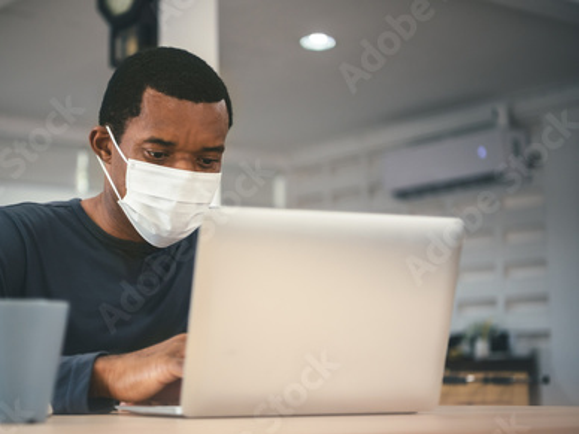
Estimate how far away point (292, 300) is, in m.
0.90
